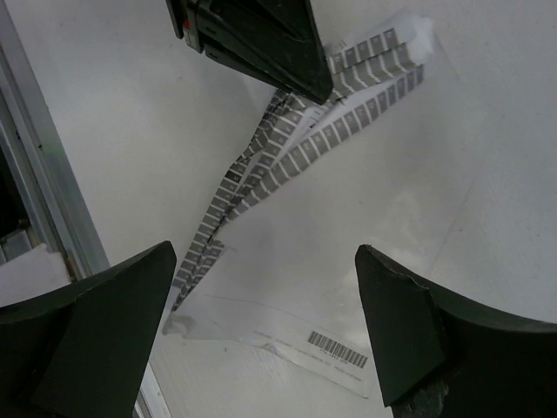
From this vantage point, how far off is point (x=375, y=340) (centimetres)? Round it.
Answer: I'd estimate 12 centimetres.
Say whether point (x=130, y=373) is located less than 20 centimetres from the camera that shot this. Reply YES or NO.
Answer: YES
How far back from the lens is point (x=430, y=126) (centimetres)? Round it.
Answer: That's 28 centimetres.
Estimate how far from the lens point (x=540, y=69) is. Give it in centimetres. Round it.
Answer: I'd say 28 centimetres.
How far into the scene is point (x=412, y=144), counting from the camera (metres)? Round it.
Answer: Its depth is about 0.29 metres.
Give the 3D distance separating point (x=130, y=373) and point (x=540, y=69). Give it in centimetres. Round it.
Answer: Roughly 35 centimetres in a straight line.
